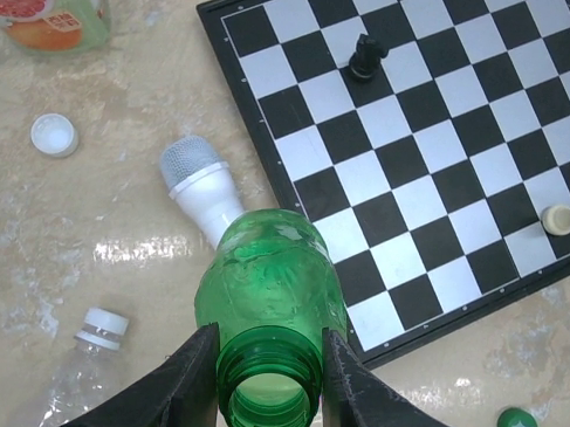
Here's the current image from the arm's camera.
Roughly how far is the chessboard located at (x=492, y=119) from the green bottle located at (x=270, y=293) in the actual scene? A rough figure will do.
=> Roughly 309 mm in a straight line.
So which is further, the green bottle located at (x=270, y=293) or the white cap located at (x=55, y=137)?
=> The white cap lies farther out.
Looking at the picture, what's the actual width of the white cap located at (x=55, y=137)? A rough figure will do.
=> I'd estimate 35 mm.
